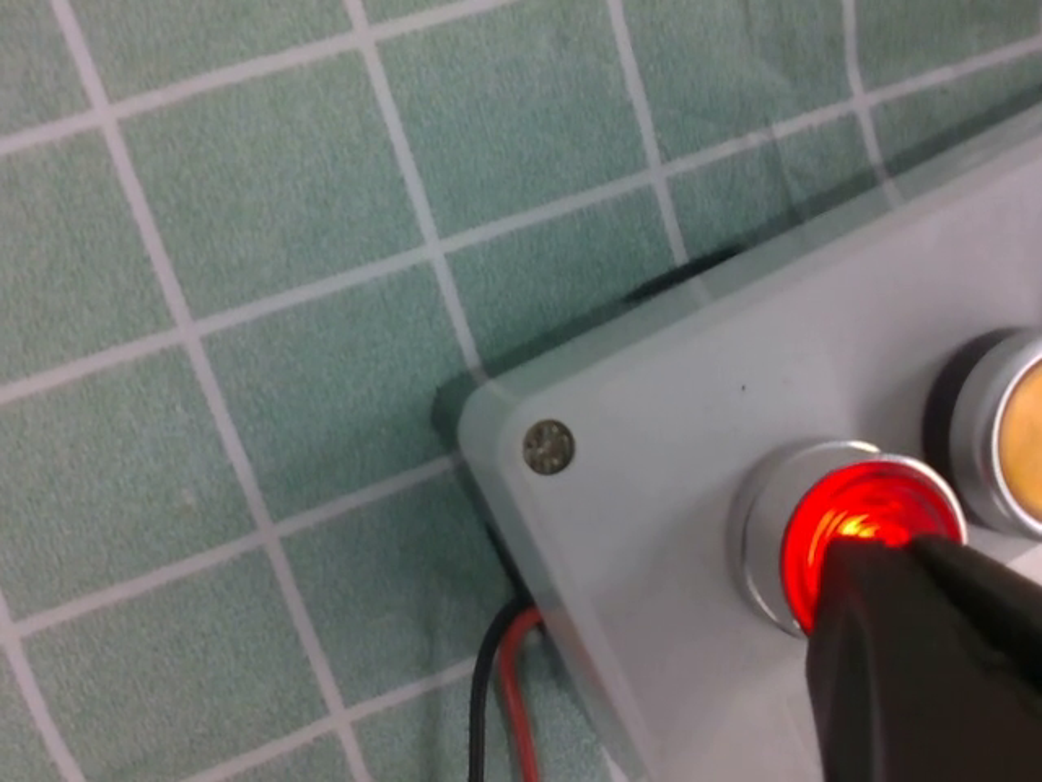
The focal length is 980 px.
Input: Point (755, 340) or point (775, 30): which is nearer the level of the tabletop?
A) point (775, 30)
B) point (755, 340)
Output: A
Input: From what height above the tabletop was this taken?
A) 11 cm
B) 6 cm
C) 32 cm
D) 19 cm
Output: D
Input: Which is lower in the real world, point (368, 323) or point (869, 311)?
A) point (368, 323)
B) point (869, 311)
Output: A
